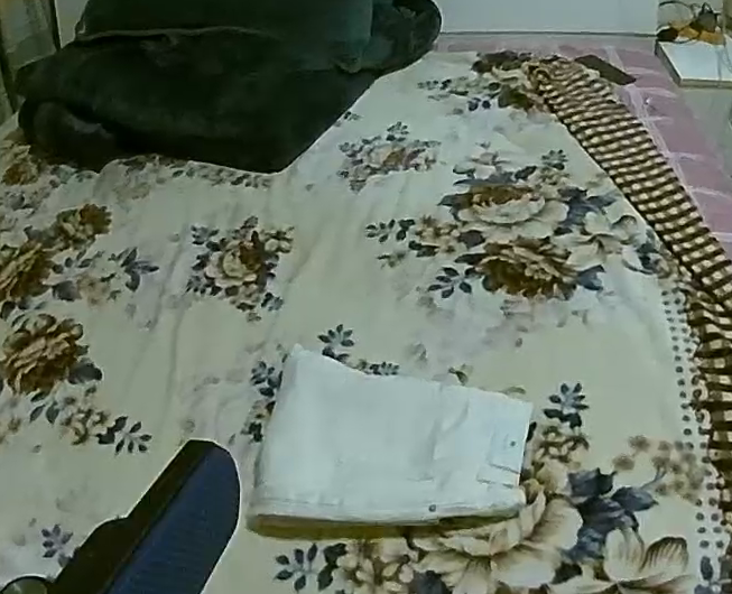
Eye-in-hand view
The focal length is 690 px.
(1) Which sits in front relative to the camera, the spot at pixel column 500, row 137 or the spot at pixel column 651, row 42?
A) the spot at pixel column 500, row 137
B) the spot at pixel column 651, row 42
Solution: A)
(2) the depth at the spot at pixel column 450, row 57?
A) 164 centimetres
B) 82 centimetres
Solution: A)
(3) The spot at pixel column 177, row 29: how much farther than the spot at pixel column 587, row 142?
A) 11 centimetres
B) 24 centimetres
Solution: B)
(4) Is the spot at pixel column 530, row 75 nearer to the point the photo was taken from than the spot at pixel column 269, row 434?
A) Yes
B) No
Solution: B)
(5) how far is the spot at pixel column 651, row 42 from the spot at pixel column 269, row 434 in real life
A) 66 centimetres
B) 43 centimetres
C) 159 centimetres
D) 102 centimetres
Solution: C)
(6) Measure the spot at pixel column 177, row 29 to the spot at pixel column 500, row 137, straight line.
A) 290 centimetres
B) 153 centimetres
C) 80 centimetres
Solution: C)
